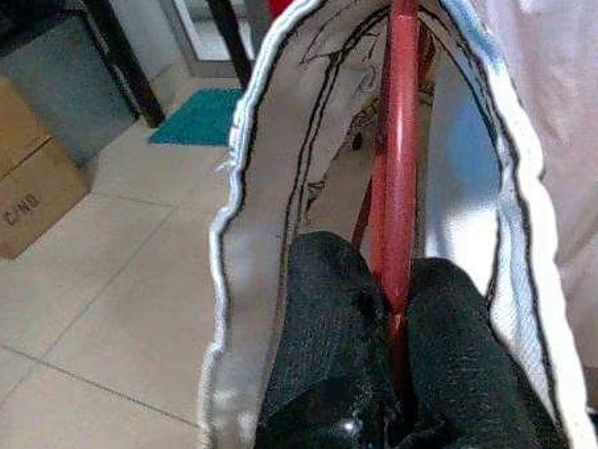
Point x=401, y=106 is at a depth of 3 inches.
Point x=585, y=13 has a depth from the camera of 17 inches.
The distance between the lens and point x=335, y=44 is 5 inches.
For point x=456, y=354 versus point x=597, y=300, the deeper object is point x=597, y=300.
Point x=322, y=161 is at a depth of 6 inches.
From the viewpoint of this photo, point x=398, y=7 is 4 inches away.
